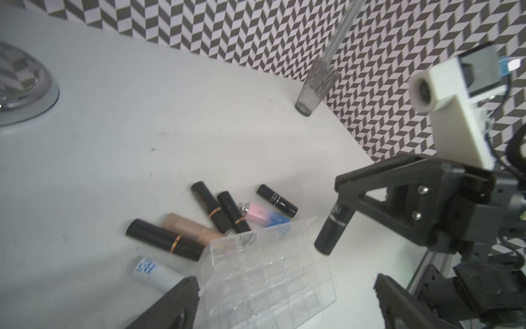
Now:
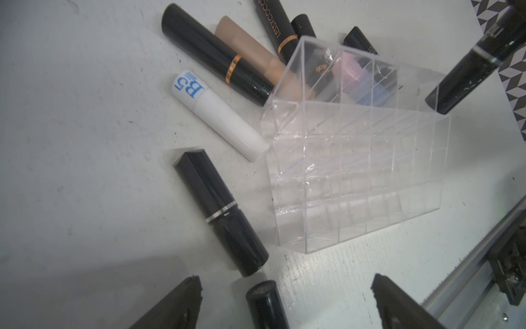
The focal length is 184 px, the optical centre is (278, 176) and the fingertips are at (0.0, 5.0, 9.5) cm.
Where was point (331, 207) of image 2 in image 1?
[258, 322]
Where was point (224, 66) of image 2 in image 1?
[169, 246]
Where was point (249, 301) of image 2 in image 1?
out of view
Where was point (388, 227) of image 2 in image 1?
[308, 322]
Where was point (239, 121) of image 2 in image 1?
[180, 278]
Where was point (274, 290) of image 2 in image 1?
out of view
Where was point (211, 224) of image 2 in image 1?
out of view
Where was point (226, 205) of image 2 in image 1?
out of view
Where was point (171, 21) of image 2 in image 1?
[132, 230]
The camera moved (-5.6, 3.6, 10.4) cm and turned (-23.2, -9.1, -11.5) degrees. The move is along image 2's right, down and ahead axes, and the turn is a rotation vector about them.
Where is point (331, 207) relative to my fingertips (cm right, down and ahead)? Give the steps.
Match in image 1: (258, 322)
Lens distortion: small
With the camera's turn undone = (258, 322) rotated by (23.2, 9.1, 11.5) degrees = (272, 223)
Parallax in x = 272 - 331 = -59 px
Pixels from centre = 272 - 278 = -6 px
Depth = (focal length * move right - pixels from centre * move ahead) / parallax = (184 * (-5.6) - (-6) * 10.4) / (-59) = (-1030.4 - (-62.4)) / (-59) = -968 / (-59) = 16.4 cm
Right of the camera ~ 4.6 cm
Down from the camera ~ 2.5 cm
From the fingertips = (right, down, depth) - fingertips = (4.6, 2.5, 16.4) - (0.0, 5.0, 9.5) = (4.6, -2.5, 6.9) cm
Between the fingers? no
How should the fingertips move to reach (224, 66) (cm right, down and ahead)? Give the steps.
Match in image 1: (169, 246)
Lens distortion: small, but non-square pixels can throw off triangulation
Depth ~ 13.7 cm
Right of the camera ~ -4.1 cm
Down from the camera ~ -7.7 cm
From the fingertips = (right, down, depth) - fingertips = (-4.1, -7.7, 13.7) - (0.0, 5.0, 9.5) = (-4.1, -12.7, 4.2) cm
Between the fingers? no
